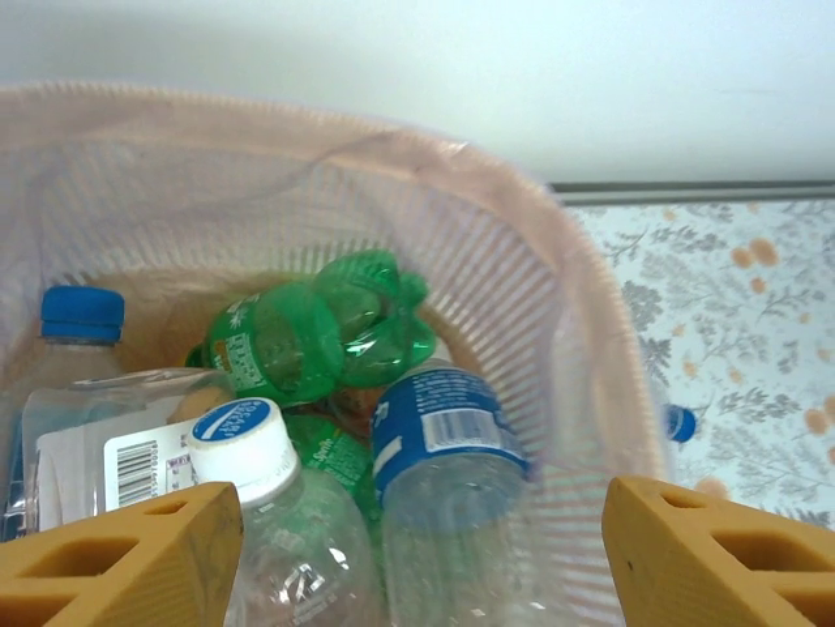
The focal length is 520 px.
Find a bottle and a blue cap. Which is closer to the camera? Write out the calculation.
Bottle: pixel (305, 568), depth: about 16.9 cm
Blue cap: pixel (82, 312), depth: about 21.9 cm
Comparison: 16.9 < 21.9
Answer: bottle
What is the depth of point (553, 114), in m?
0.52
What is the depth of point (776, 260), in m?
0.64
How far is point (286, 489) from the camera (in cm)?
16.7
